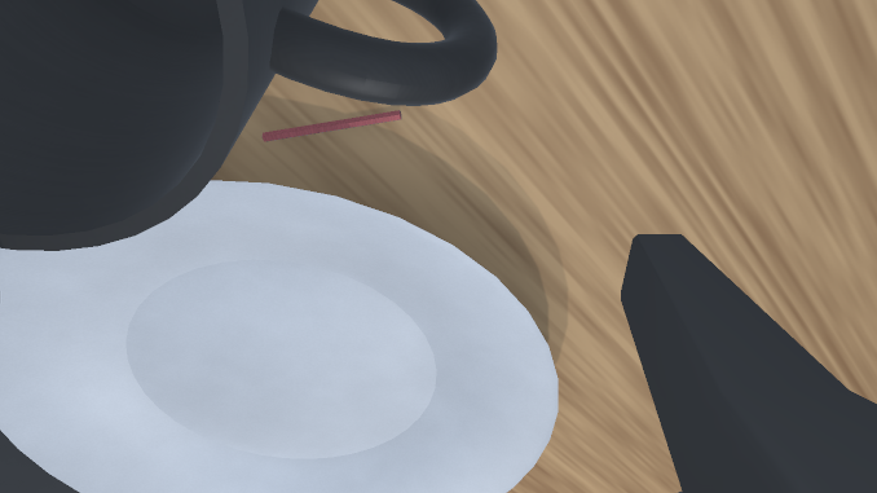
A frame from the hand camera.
The plate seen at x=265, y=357 sits 23.6 cm from the camera.
The mug lies to the gripper's left.
Compared with the fingertips, the plate sits off to the side by 5.3 cm left.
